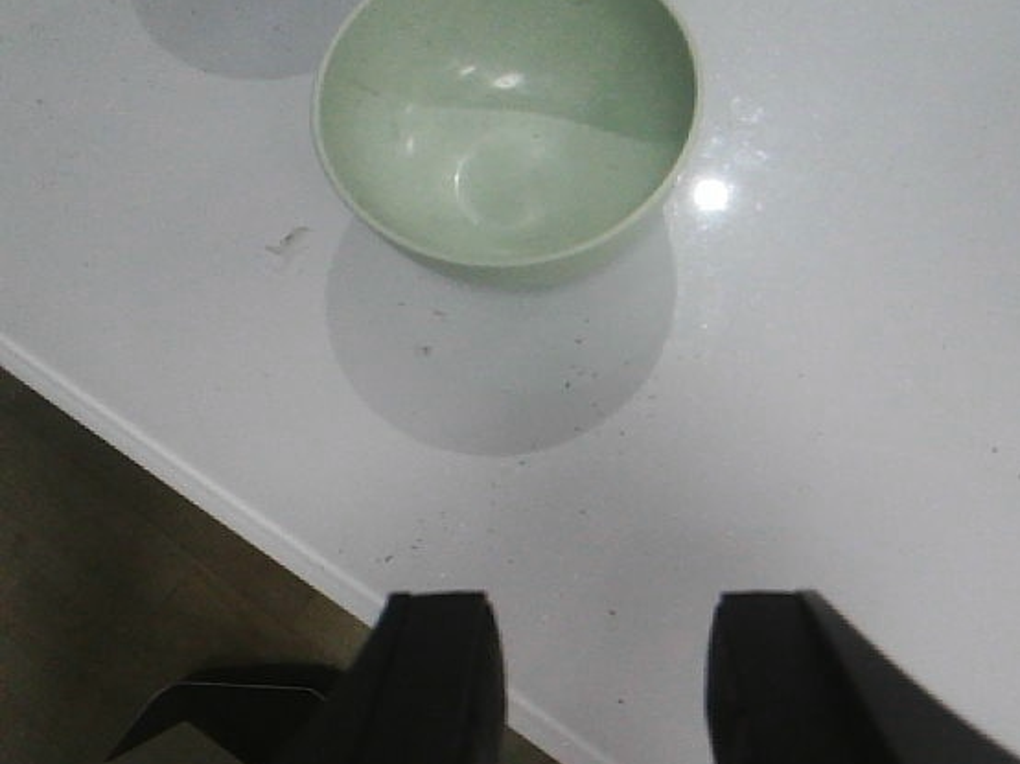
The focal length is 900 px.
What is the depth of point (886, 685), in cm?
8.7
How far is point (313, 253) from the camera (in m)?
0.361
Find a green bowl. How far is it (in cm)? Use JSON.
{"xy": [501, 133], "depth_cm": 37.0}
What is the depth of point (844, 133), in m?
0.369
